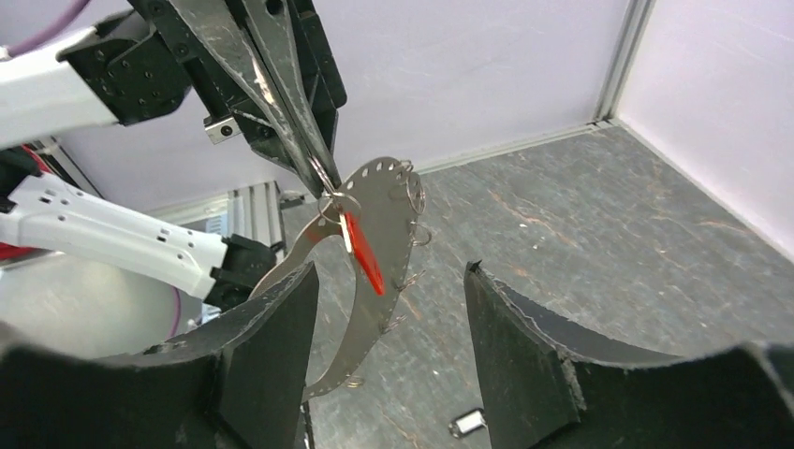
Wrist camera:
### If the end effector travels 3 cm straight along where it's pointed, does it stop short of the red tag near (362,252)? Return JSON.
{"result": false}

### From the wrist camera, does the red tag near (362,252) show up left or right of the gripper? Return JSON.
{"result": "left"}

